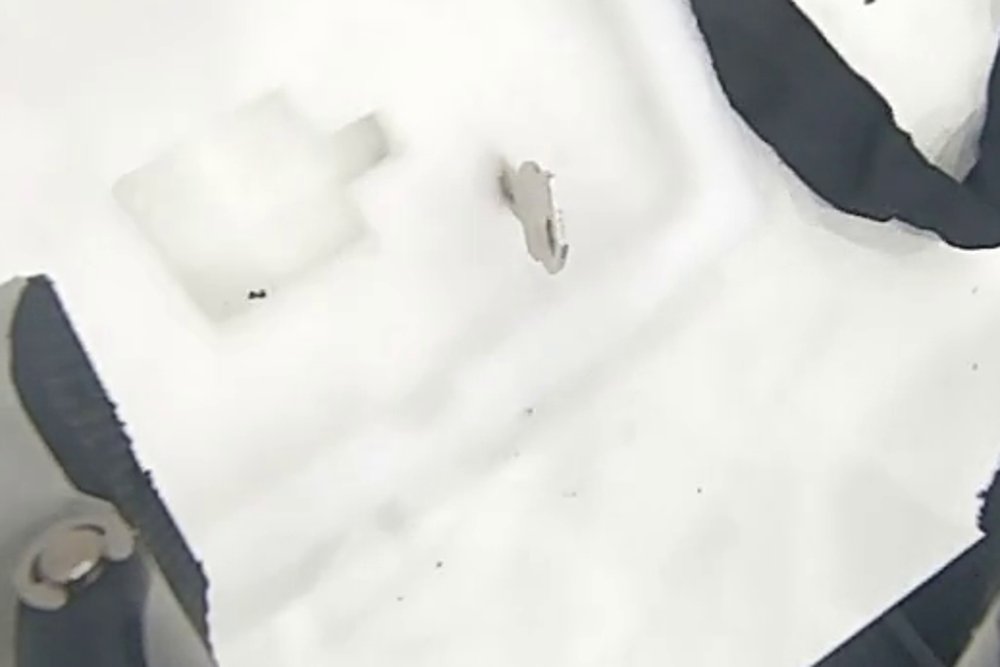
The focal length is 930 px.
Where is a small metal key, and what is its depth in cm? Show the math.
Pixel: (538, 211)
Edges: (518, 164), (554, 272)
Size in pixels = √((554 - 518)² + (272 - 164)²) = 114 px
Physical size ≈ 3.1 cm
Distance = focal length × physical size / size in pixels = 930 × 3.1 / 114 = 25.3 cm
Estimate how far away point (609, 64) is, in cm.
25.2
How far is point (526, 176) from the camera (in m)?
0.24
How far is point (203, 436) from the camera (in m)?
0.23
